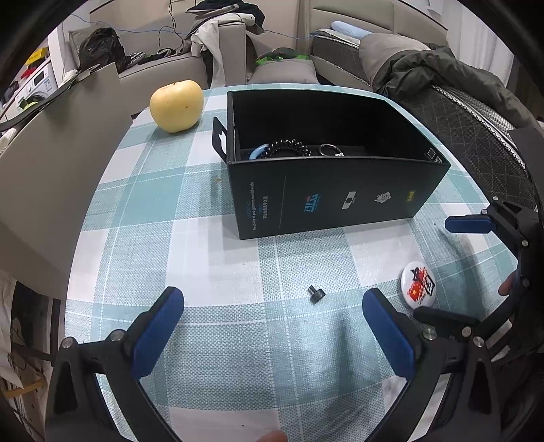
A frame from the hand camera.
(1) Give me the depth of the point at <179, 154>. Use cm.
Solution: 22 centimetres
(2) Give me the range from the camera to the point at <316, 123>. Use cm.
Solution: 20 centimetres
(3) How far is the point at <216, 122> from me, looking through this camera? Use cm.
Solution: 14 centimetres
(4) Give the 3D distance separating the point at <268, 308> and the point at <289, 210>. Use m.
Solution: 0.07 metres
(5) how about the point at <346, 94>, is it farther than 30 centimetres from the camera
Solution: No
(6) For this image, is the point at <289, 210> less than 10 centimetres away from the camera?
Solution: No
